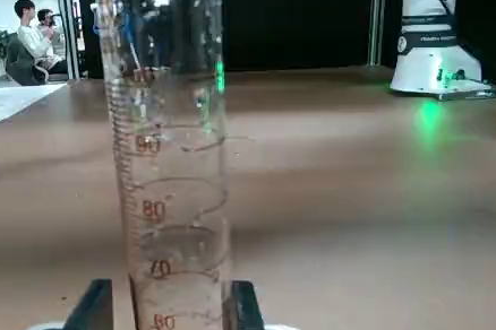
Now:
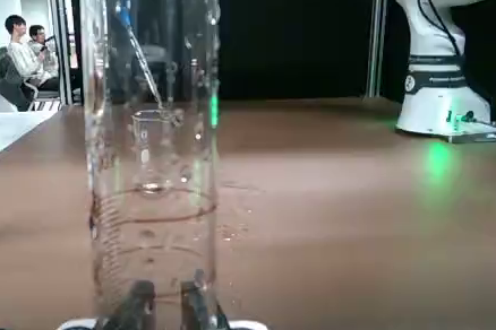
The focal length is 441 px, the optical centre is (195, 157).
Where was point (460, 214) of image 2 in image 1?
[434, 152]
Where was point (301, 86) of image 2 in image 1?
[303, 57]
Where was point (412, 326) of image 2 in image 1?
[370, 229]
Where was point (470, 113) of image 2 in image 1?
[461, 71]
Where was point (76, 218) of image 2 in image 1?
[79, 162]
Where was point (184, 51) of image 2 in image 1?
moved
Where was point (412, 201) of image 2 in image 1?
[392, 144]
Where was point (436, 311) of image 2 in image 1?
[394, 219]
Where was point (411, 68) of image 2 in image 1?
[403, 29]
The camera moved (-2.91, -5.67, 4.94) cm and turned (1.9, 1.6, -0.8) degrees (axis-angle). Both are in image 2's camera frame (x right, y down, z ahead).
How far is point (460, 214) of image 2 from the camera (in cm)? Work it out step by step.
In image 1: (434, 152)
Lens distortion: small
Corrected for the turn = (434, 152) rotated by (-1.9, -1.6, 0.8) degrees = (418, 170)
Shift in y = 170 - 214 = -44 px
Pixels from centre = 170 - 157 = 13 px
Depth = (focal length * move down - pixels from centre * move ahead) / shift = (441 * (-5.67) - 13 * 4.94) / (-44) = (-2500.47 - 64.22) / (-44) = -2564.69 / (-44) = 58.3 cm
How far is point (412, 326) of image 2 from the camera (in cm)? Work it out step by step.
In image 1: (370, 229)
Lens distortion: small
Corrected for the turn = (370, 229) rotated by (-1.9, -1.6, 0.8) degrees = (356, 246)
Shift in y = 246 - 326 = -80 px
Pixels from centre = 246 - 157 = 89 px
Depth = (focal length * move down - pixels from centre * move ahead) / shift = (441 * (-5.67) - 89 * 4.94) / (-80) = (-2500.47 - 439.66) / (-80) = -2940.13 / (-80) = 36.8 cm
